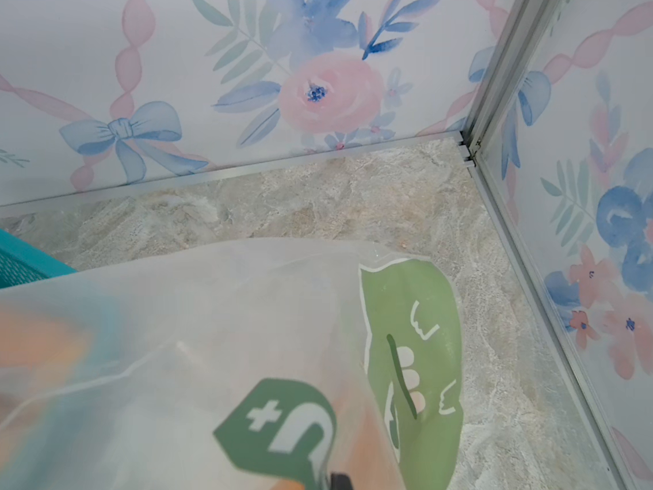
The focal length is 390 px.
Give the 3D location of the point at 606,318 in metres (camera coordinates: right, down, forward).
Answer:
(0.322, 0.079, 0.431)

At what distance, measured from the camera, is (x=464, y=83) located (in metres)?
0.568

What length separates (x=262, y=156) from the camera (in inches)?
23.58

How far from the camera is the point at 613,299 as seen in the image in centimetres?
41.9

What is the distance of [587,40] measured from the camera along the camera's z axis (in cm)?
41.4

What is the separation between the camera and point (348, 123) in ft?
1.913

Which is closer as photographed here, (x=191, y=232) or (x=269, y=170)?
(x=191, y=232)

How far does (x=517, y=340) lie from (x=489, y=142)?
294 mm

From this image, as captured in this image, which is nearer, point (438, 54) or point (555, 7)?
point (555, 7)

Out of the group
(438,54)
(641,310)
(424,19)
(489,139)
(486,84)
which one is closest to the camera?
(641,310)

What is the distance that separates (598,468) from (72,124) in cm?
71.6

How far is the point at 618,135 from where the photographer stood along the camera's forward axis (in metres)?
0.389

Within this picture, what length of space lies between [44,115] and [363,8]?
1.276ft

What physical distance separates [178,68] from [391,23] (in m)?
0.253

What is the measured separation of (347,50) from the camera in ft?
1.605

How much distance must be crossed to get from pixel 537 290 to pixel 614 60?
0.270 m

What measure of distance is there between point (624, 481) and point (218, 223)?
0.576 meters

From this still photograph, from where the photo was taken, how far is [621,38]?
1.234 ft

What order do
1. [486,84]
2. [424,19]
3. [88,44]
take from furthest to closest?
[486,84] > [424,19] > [88,44]

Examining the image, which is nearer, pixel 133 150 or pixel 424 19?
pixel 424 19

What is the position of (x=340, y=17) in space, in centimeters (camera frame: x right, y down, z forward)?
(1.6, -23.8, 45.5)

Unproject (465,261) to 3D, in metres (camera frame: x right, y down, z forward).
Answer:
(0.190, 0.022, 0.525)

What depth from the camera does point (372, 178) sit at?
1.932 ft
